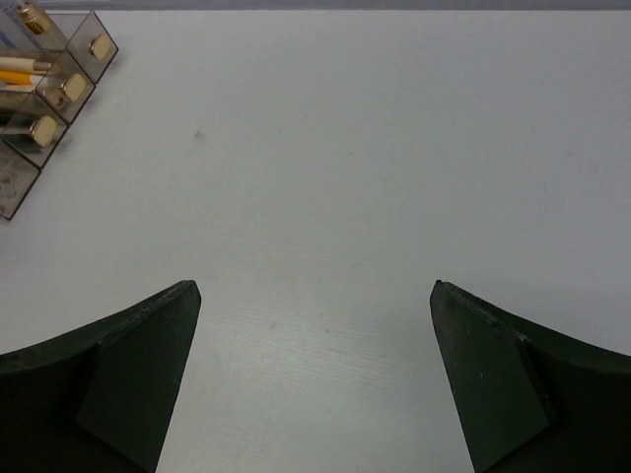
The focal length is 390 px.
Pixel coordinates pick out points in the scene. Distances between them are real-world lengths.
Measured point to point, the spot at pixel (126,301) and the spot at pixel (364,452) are 0.277 metres apart.
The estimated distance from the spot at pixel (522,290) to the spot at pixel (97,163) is 0.518 metres.
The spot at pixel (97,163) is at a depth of 0.505 metres.
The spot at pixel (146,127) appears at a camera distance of 0.520 metres.
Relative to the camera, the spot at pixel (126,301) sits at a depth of 0.406 metres.
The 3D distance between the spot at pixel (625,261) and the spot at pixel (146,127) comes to 0.562 metres.
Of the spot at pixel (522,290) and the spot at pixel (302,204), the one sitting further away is the spot at pixel (302,204).
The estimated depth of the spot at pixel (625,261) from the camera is 0.347 metres.
